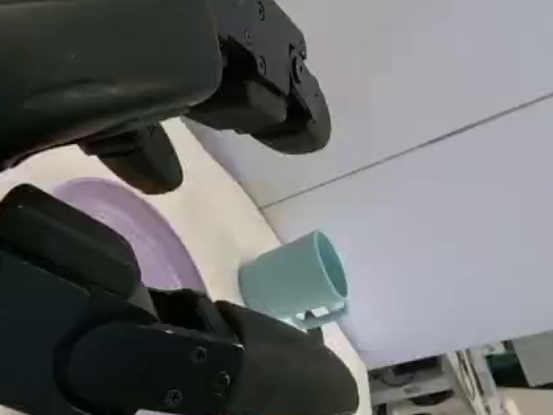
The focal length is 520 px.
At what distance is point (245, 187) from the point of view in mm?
692

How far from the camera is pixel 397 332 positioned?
848 millimetres

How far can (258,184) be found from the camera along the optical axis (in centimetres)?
68.7

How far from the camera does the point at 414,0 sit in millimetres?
525

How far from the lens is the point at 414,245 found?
0.724 metres

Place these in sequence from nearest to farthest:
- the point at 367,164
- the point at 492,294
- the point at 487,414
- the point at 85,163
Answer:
the point at 85,163 < the point at 367,164 < the point at 492,294 < the point at 487,414

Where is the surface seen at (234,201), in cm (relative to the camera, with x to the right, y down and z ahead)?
(-5.3, -0.7, 65.8)

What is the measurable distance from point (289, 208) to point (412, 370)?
47.36 inches

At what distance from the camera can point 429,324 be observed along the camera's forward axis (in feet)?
2.713

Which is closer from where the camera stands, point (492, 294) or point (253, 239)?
point (253, 239)

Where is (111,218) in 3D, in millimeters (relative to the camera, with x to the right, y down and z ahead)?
(-124, 9, 385)

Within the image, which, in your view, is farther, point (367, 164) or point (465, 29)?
point (367, 164)

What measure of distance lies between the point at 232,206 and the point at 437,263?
11.97 inches

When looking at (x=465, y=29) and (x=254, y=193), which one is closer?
(x=465, y=29)

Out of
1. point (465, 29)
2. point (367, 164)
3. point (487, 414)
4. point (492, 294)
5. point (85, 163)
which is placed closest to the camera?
point (85, 163)

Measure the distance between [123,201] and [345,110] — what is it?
1.015ft

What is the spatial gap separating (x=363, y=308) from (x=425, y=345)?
0.133 metres

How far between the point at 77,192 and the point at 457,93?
416 millimetres

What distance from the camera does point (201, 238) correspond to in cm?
54.0

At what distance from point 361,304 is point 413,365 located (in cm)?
101.0

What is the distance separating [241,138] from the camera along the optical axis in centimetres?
64.4

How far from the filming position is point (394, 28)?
54.3 cm

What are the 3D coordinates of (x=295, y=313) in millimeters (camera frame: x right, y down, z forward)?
(20, 118, 576)
